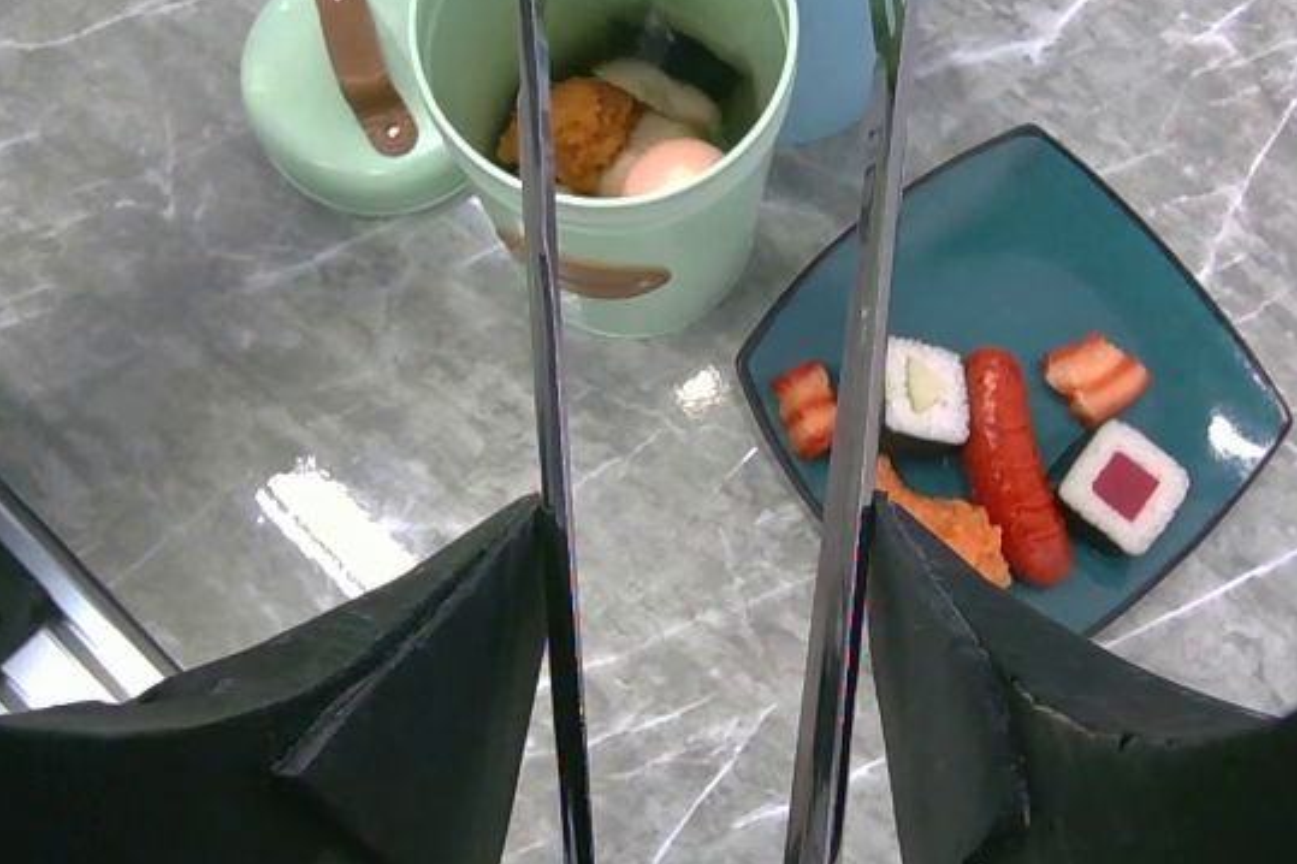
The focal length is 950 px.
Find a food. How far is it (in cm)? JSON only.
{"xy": [1002, 460], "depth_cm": 36.2}
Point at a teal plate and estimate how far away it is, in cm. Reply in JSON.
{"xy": [1023, 256], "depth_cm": 39.6}
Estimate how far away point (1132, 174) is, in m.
0.42
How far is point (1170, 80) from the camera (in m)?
0.43
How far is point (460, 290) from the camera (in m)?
0.40
